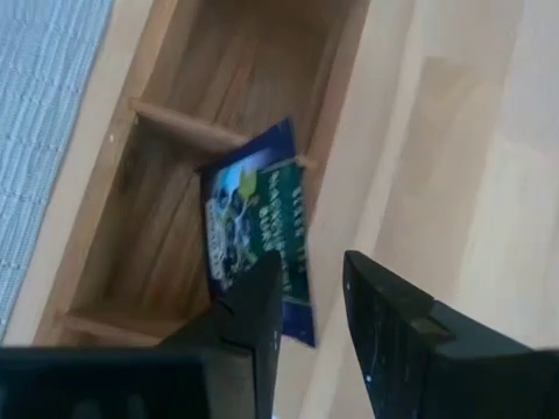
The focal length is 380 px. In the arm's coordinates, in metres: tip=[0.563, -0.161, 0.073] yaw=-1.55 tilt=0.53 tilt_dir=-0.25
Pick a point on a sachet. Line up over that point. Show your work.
Sachet: pixel (260, 238)
Where the gripper would land: (305, 273)
Gap right in the image ≈ -0.012 m
Gap up in the image ≈ 0.011 m
Image right, in the arm's axes = (cos(yaw), sin(yaw)) = (cos(-1.55), sin(-1.55)) = (0.021, -1.000)
Image up, in the arm's axes = (-sin(yaw), cos(yaw)) = (1.000, 0.021)
Move = gap right * image right + gap up * image up = -0.012 * (0.021, -1.000) + 0.011 * (1.000, 0.021) = (0.011, 0.012) m
Goal = tip + move = (0.563, -0.161) + (0.011, 0.012) = (0.574, -0.149) m
Length of the move = sqrt(0.011^2 + 0.012^2) = 0.016 m
Lined up before the move (within 0.02 m)? 0.016 < 0.02, so yes
